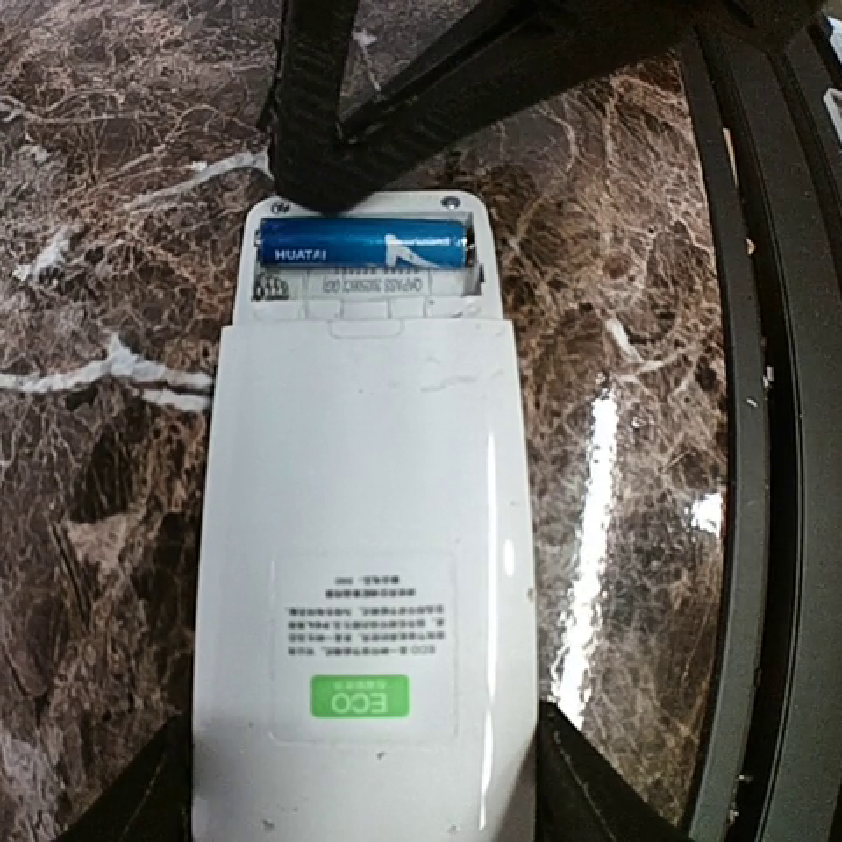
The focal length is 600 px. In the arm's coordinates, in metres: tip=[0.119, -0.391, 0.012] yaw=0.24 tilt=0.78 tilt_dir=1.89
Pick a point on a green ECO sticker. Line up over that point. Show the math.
Green ECO sticker: pixel (341, 697)
Going straight down, the gripper lands at: (362, 742)
Offset right in the picture ≈ -0.003 m
Offset up in the picture ≈ 0.010 m
Picture right, in the arm's axes = (cos(yaw), sin(yaw)) = (cos(0.24), sin(0.24)) = (0.971, 0.238)
Picture up, in the arm's axes = (-sin(yaw), cos(yaw)) = (-0.238, 0.971)
Move = offset right × picture right + offset up × picture up = -0.003 × (0.971, 0.238) + 0.010 × (-0.238, 0.971) = (-0.005, 0.009) m
Goal = tip + move = (0.119, -0.391) + (-0.005, 0.009) = (0.114, -0.382) m
Length of the move = √((-0.005)² + 0.009²) = 0.010 m
Lined up to begin with (within 0.02 m)? 0.010 < 0.02, so yes
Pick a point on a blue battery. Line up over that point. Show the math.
Blue battery: pixel (302, 241)
Going straight down, the gripper lands at: (362, 742)
Offset right in the picture ≈ -0.010 m
Offset up in the picture ≈ 0.094 m
Picture right, in the arm's axes = (cos(yaw), sin(yaw)) = (cos(0.24), sin(0.24)) = (0.971, 0.238)
Picture up, in the arm's axes = (-sin(yaw), cos(yaw)) = (-0.238, 0.971)
Move = offset right × picture right + offset up × picture up = -0.010 × (0.971, 0.238) + 0.094 × (-0.238, 0.971) = (-0.032, 0.089) m
Goal = tip + move = (0.119, -0.391) + (-0.032, 0.089) = (0.087, -0.302) m
Length of the move = √((-0.032)² + 0.089²) = 0.095 m
Lined up to begin with (within 0.02 m)? 0.095 ≥ 0.02, so no
